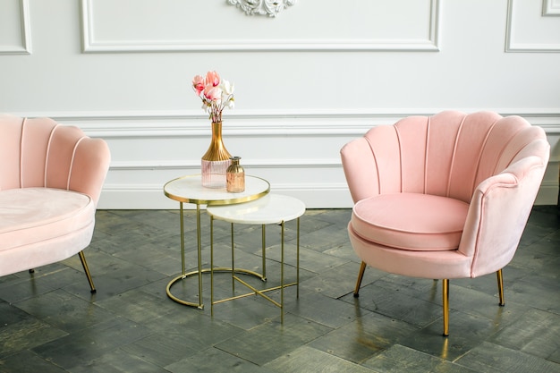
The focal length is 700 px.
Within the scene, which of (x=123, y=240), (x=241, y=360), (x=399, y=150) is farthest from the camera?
(x=123, y=240)

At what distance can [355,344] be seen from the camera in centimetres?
261

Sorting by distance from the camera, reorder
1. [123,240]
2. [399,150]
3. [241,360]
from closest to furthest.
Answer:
[241,360]
[399,150]
[123,240]

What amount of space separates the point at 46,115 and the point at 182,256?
168 cm

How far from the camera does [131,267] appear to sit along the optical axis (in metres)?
3.45

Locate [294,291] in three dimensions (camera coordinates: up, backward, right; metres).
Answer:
(-0.47, -3.14, 0.07)

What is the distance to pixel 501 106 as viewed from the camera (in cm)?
446

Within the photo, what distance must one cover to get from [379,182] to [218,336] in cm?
101

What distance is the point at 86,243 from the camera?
3008mm

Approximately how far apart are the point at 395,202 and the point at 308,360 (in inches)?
32.3

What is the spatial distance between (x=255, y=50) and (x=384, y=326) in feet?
6.97

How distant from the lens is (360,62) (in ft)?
14.3

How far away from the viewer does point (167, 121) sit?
4.39m

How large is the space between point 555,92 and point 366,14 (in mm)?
1314

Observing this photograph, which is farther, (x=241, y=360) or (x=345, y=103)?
(x=345, y=103)

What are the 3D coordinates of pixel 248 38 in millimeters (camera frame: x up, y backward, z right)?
(900, -4293, -194)

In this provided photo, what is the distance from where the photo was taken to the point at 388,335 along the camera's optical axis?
8.84 feet

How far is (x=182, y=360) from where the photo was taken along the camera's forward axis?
98.3 inches

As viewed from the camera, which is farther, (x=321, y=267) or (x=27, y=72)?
(x=27, y=72)

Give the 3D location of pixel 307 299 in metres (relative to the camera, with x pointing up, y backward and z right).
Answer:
(-0.49, -3.05, 0.12)

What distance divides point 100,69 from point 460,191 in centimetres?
238

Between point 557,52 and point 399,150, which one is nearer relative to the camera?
point 399,150

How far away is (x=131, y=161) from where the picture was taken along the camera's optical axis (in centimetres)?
444
